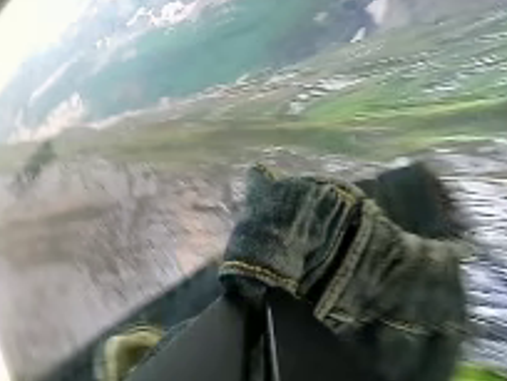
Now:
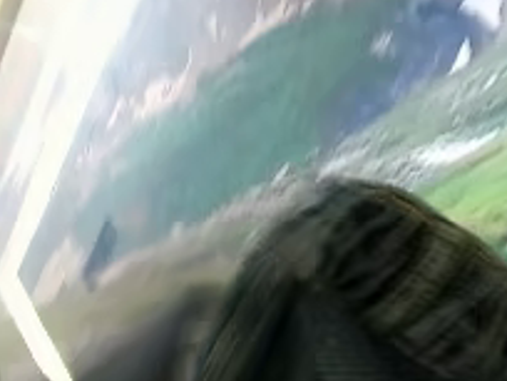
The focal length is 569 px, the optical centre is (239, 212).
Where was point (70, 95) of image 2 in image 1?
out of view
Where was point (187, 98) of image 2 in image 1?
[192, 19]
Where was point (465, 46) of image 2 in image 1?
[363, 29]
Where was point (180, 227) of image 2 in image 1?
[164, 101]
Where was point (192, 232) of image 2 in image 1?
[173, 105]
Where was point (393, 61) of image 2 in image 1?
[323, 28]
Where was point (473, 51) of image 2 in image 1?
[366, 32]
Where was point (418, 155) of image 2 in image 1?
[321, 84]
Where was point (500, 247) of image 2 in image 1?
[345, 139]
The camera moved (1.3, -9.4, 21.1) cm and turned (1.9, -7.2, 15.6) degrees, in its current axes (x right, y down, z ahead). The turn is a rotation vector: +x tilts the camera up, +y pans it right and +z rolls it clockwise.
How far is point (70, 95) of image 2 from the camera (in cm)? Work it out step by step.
Match in image 1: out of view, so can't triangulate
Estimated depth ≈ 52.9 cm
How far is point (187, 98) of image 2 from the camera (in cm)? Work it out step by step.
Match in image 1: (192, 19)
Lens distortion: small
With the camera's turn undone = (192, 19) rotated by (-1.9, 7.2, -15.6) degrees = (216, 51)
Parallax in y = 51 - 98 = -47 px
Pixels from centre = 51 - 212 = -161 px
Depth = (focal length * move down - pixels from centre * move ahead) / parallax = (569 * (-9.4) - (-161) * 21.1) / (-47) = (-5348.6 - (-3397.1)) / (-47) = -1951.5 / (-47) = 41.5 cm
